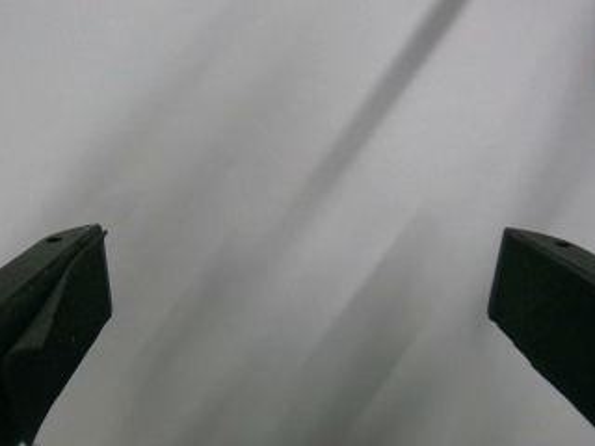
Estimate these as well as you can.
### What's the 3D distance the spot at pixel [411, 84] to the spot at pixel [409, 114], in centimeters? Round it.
1

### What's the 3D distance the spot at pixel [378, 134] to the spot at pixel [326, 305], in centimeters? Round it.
6

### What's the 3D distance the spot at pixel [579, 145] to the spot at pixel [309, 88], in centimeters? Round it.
9

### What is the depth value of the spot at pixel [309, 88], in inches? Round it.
5

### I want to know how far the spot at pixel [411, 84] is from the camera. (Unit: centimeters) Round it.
13

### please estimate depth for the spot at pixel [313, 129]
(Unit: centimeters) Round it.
13

